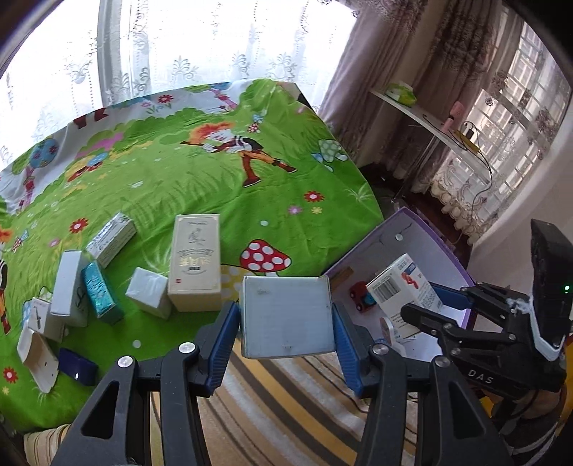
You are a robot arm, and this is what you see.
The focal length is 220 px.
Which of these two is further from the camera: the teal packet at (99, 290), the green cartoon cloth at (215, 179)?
the green cartoon cloth
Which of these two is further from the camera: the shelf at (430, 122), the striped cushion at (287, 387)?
the shelf
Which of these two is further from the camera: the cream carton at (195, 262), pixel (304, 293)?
the cream carton at (195, 262)
